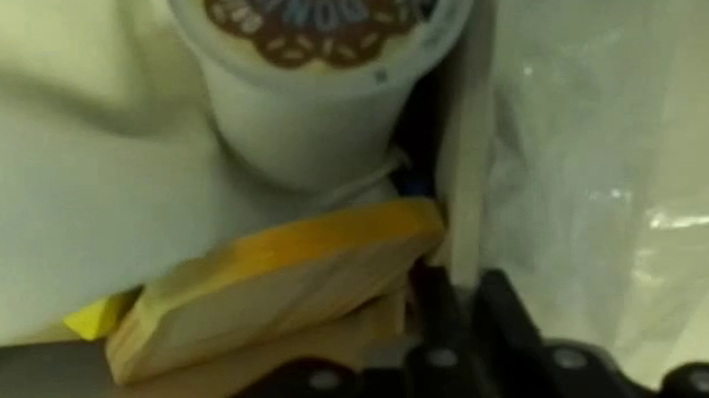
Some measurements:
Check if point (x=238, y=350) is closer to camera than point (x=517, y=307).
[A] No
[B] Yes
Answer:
A
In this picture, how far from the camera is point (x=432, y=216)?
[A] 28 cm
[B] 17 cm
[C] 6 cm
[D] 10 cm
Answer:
B
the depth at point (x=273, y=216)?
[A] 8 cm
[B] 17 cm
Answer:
B
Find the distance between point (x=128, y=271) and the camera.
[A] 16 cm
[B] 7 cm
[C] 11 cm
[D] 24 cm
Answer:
A
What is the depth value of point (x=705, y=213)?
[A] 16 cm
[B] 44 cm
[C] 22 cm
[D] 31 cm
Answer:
D
